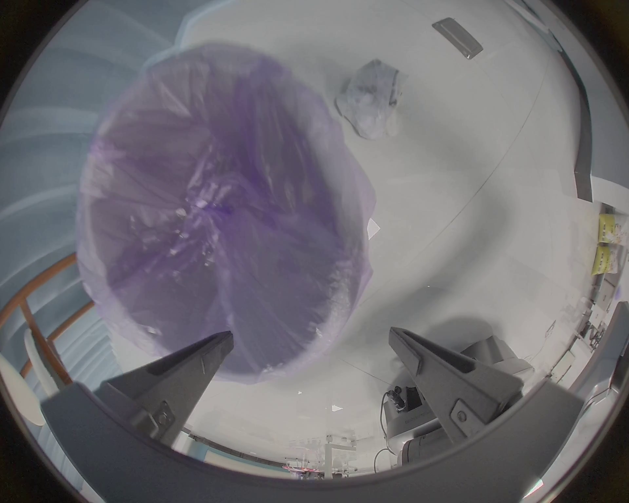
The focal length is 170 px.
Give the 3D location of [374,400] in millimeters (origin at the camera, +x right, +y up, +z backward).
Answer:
(256, -622, -545)

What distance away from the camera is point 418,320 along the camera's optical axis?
1.246 ft

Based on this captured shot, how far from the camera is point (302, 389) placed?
1.702 feet

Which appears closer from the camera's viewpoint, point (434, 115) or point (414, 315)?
point (434, 115)

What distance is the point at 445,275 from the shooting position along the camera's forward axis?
33.5cm

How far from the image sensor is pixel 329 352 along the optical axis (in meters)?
0.43

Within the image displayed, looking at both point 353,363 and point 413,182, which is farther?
point 353,363

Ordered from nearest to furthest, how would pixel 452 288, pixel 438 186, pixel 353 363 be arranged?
pixel 438 186 < pixel 452 288 < pixel 353 363

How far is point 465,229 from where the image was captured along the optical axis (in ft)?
0.97

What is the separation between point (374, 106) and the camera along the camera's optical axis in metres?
0.19

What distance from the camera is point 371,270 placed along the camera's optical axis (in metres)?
0.33

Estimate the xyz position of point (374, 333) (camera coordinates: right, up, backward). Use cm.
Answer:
(15.6, -21.0, -39.7)

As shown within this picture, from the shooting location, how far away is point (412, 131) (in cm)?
24.0

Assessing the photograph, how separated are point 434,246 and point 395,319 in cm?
19.8

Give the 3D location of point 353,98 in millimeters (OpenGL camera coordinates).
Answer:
(60, 228, -194)

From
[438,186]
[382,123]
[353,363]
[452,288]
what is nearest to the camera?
[382,123]

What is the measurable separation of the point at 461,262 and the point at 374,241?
23.8 cm

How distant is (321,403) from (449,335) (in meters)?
0.57

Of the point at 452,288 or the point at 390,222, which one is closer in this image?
the point at 390,222

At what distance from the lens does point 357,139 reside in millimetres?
253

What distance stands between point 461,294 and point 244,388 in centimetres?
82.5

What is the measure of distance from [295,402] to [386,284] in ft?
2.15

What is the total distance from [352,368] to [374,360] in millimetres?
75
